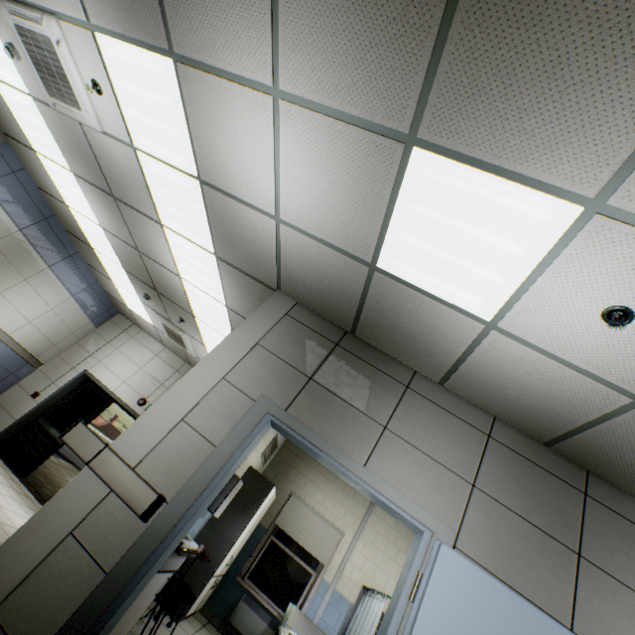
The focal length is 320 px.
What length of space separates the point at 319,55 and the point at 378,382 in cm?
257

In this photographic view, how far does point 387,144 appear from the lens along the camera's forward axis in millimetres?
1950

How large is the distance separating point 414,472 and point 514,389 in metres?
1.08

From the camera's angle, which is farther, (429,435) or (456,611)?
(429,435)

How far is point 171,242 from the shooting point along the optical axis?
4477mm

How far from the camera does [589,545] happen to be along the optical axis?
2.41m

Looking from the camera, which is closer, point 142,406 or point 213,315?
point 213,315

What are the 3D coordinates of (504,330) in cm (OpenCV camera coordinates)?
(138, 10, 234)

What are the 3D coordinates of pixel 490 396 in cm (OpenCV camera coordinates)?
(155, 70, 283)

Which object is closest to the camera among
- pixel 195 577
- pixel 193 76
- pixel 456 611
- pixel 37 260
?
pixel 456 611

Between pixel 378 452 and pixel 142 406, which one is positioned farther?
pixel 142 406

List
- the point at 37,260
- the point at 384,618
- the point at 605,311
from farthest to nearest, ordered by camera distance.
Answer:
the point at 37,260 > the point at 384,618 > the point at 605,311

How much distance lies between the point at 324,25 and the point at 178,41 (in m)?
1.29

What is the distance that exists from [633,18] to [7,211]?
864 cm

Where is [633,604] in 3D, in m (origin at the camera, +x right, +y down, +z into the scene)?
(2.20, 2.00, 2.21)

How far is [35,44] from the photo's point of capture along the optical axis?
3.23 metres

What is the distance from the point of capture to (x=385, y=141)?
1.95 m

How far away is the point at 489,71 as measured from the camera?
1.48 meters

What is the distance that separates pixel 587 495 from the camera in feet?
8.63

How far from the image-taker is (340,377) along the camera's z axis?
3.10 metres

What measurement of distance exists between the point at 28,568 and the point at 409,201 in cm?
343

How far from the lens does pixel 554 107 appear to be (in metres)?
1.43

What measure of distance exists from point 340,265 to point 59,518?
2.82 metres
